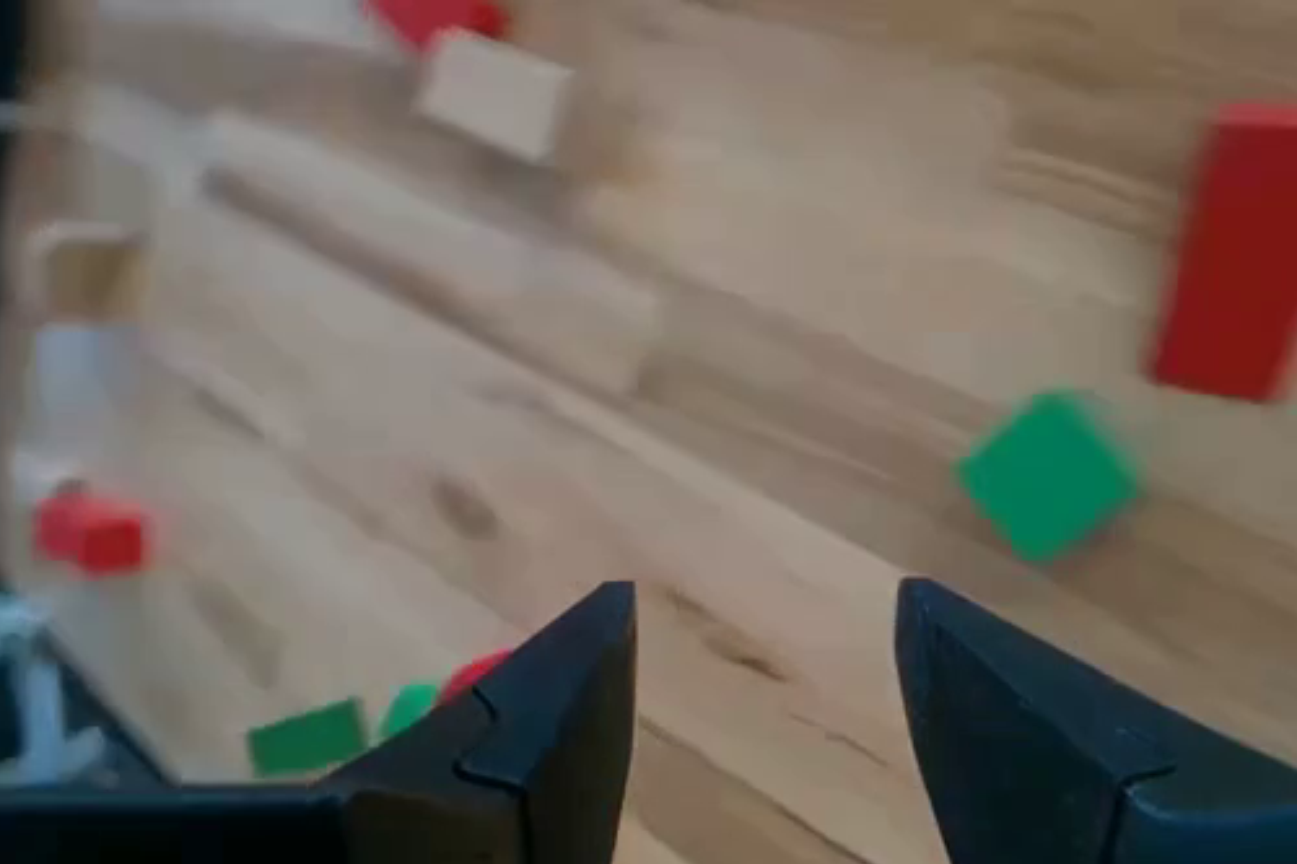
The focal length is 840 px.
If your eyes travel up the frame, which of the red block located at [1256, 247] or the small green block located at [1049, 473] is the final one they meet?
the red block
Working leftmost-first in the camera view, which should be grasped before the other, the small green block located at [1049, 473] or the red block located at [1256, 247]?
the small green block
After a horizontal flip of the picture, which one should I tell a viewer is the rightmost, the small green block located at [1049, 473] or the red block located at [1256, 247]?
the small green block
